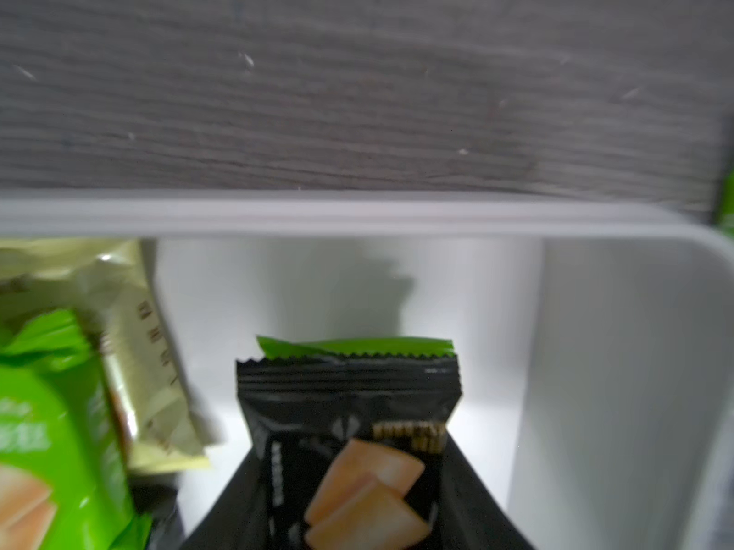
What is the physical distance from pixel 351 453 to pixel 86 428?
0.226ft

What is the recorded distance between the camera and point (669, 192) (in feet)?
0.352

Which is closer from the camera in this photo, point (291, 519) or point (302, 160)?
point (291, 519)

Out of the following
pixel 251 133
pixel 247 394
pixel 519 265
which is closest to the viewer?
pixel 247 394

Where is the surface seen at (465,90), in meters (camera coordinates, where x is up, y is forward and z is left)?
(0.051, 0.091, -0.029)

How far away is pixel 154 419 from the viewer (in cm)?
8.9

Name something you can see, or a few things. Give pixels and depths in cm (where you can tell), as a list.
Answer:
- black cookie packet (348,414): 6.5 cm
- box (329,217)
- green packet (355,347)

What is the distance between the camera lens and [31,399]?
0.066m

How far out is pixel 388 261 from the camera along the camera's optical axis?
3.97 inches

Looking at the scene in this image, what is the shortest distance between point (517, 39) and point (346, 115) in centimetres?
5.3

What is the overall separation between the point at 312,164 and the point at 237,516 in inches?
3.25

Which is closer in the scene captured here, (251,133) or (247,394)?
(247,394)

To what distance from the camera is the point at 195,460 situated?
0.099 meters

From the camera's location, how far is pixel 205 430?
10.8 centimetres

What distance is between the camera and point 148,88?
8.0 centimetres

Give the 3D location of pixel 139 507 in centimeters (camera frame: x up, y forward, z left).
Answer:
(-7.2, 9.7, 7.5)

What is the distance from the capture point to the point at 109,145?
0.082 m

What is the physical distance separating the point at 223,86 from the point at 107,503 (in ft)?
0.373
